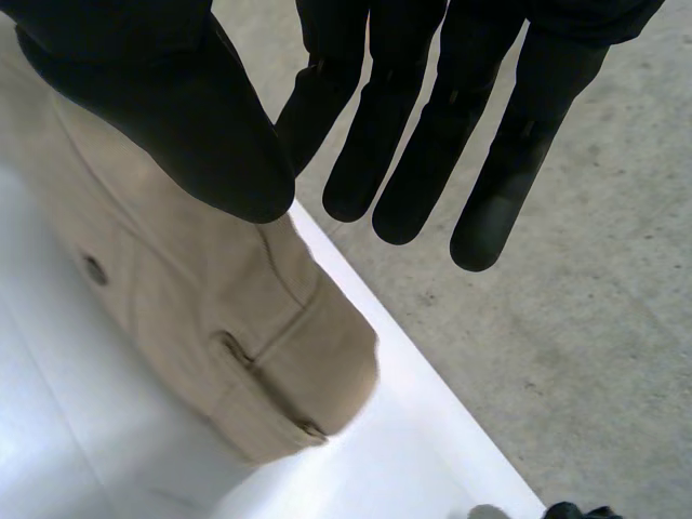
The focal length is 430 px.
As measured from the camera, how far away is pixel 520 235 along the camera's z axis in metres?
0.654

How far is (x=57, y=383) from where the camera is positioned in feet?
0.973

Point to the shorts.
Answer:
(207, 325)

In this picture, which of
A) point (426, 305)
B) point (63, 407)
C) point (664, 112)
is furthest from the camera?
point (426, 305)

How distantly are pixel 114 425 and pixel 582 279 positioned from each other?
611 millimetres

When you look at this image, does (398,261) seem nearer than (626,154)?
No

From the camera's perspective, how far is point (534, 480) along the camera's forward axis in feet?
2.189

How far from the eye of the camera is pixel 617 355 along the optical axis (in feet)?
1.988

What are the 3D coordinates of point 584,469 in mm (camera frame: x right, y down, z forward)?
(364, 322, 634)

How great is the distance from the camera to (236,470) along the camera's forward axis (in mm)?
334

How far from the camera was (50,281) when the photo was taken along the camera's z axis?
1.184 ft

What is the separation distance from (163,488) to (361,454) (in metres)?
0.214

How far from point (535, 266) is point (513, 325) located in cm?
10.0

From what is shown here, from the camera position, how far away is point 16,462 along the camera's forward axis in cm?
24.6

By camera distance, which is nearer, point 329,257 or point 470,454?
point 470,454

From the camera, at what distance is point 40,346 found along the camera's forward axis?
0.311 meters

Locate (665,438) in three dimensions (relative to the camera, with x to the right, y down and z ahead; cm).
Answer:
(44.8, 25.3, 58.5)

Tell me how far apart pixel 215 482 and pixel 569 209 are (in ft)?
1.890
